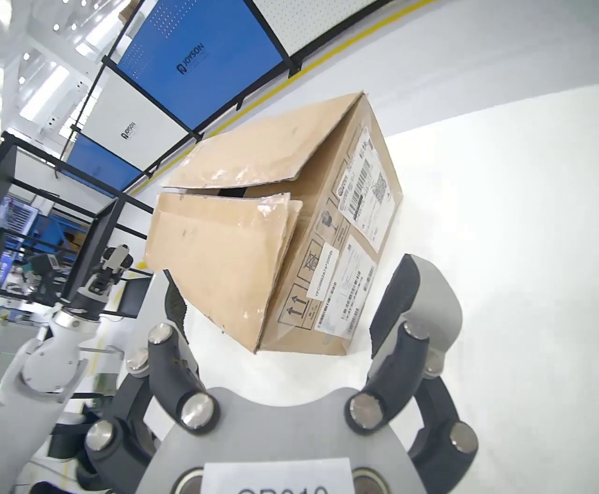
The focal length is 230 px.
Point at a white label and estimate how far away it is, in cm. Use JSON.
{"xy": [352, 280], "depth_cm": 26.1}
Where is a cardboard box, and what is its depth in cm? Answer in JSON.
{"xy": [321, 218], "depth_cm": 19.5}
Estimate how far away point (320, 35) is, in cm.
174.1
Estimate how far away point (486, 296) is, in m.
0.224
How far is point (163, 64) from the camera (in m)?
1.986
